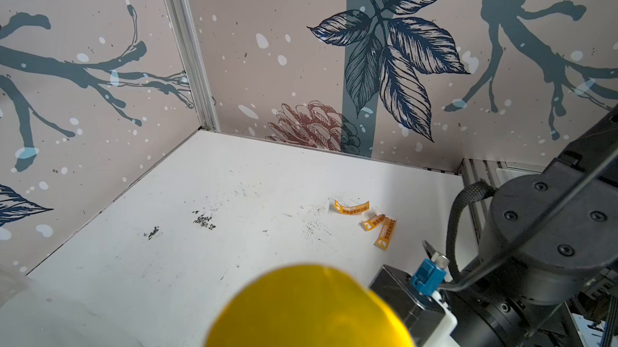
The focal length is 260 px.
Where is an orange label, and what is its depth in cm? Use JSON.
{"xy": [384, 240], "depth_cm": 45.7}
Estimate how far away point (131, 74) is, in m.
0.582
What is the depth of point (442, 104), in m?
0.568
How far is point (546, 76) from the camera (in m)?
0.483
